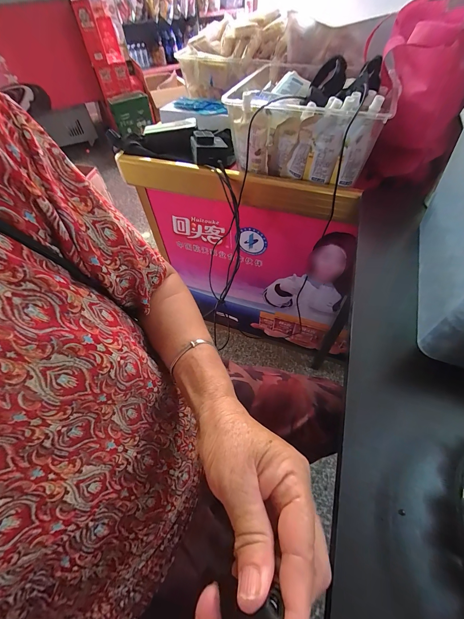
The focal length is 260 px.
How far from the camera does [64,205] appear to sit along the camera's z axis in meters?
0.185

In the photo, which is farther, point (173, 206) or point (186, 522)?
point (173, 206)

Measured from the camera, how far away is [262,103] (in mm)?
442

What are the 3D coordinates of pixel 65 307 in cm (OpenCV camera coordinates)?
(-12.1, -0.2, 18.8)

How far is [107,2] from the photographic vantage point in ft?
5.557

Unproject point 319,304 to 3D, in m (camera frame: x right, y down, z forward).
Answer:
(0.268, -0.017, 0.783)

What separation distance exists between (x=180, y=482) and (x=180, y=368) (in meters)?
0.145

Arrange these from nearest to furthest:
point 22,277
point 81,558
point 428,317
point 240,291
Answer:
point 22,277, point 81,558, point 428,317, point 240,291

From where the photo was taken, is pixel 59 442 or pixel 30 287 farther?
pixel 59 442

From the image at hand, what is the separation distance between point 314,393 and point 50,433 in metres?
0.399

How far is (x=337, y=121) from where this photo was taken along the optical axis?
418 mm

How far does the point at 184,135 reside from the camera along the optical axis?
60.1 cm

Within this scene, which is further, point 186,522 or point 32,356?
point 186,522

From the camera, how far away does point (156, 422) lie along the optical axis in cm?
27.7

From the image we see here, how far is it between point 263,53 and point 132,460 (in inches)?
36.16

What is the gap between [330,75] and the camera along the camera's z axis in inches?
17.85

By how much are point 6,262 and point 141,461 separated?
0.680 ft

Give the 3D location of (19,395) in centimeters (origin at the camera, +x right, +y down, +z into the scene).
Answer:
(-13.2, 5.3, 16.3)

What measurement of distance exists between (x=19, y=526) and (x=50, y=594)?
0.315ft

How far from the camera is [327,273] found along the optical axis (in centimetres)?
66.9

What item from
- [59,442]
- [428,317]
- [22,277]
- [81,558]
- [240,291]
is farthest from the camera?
[240,291]

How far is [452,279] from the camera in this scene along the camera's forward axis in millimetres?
232

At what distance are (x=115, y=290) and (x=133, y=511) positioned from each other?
21.1 cm
